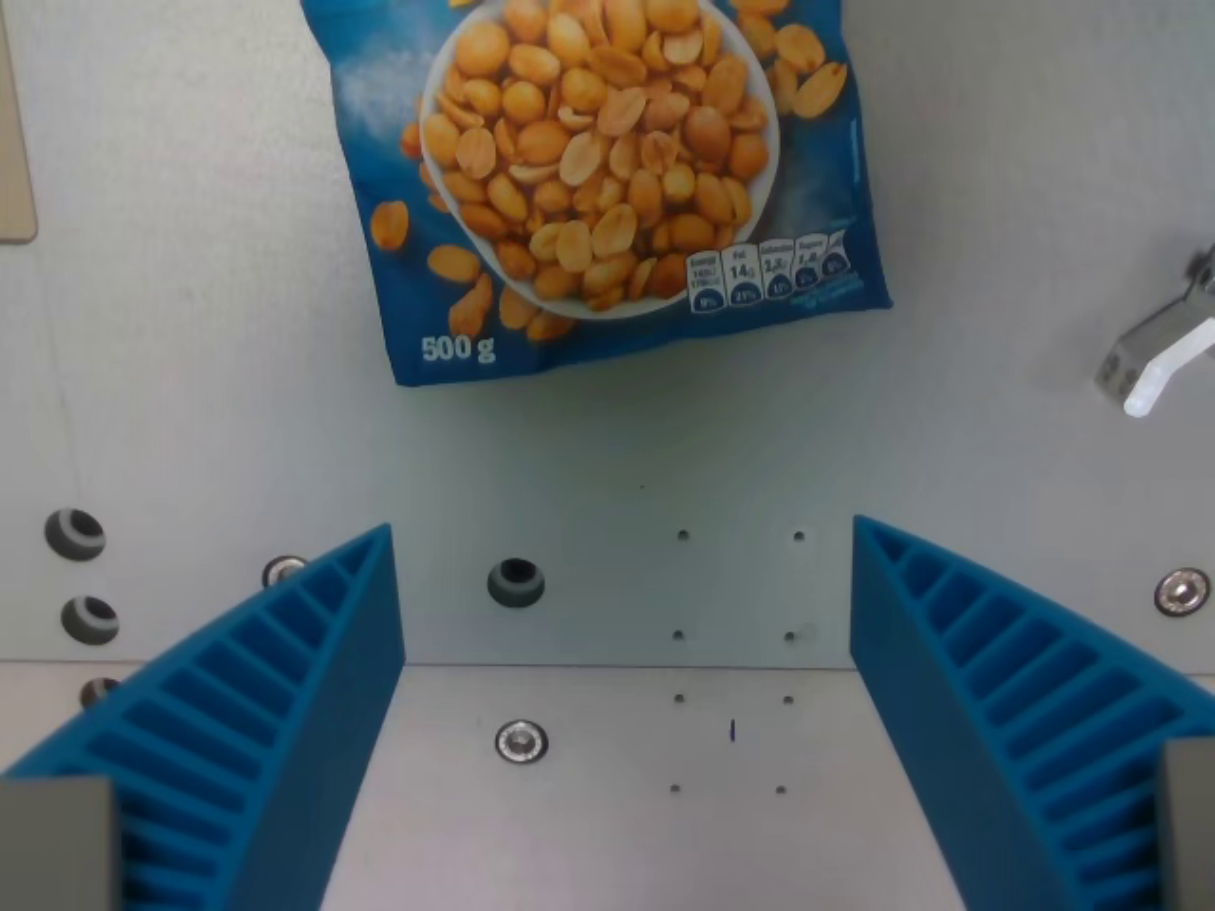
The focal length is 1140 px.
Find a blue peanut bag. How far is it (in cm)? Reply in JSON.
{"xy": [597, 162], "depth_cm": 29.0}
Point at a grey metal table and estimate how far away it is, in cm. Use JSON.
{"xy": [988, 409], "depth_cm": 34.4}
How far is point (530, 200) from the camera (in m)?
0.296
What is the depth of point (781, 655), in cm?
37.9
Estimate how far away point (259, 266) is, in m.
0.323
